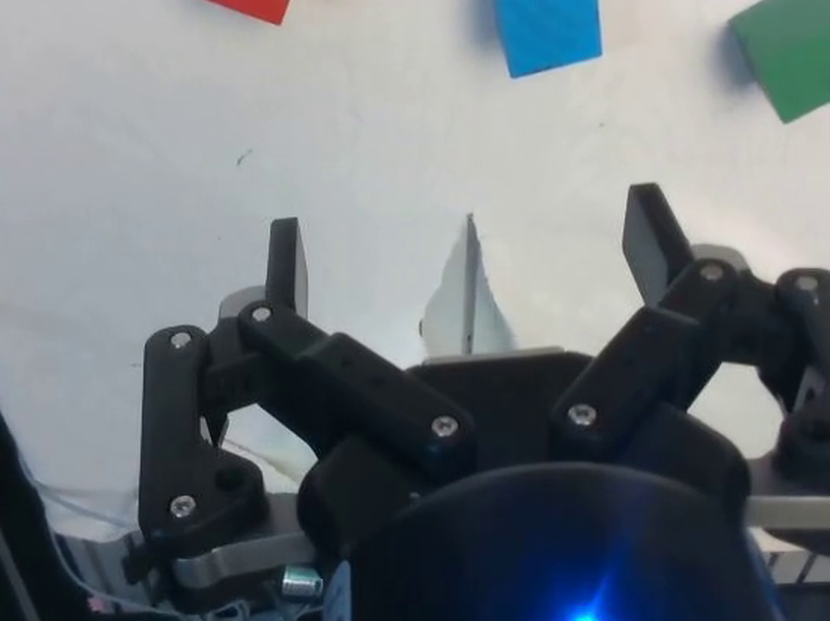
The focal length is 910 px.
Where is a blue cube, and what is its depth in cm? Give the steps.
Location: (550, 27)
Endpoints: (500, 27), (598, 17)
Size in pixels = √((598 - 500)² + (27 - 17)²) = 99 px
True size ≈ 4.9 cm
Depth = focal length × true size / size in pixels = 910 × 4.9 / 99 = 45.0 cm
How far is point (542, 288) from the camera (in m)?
0.666
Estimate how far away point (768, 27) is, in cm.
50.3
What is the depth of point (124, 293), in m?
0.670
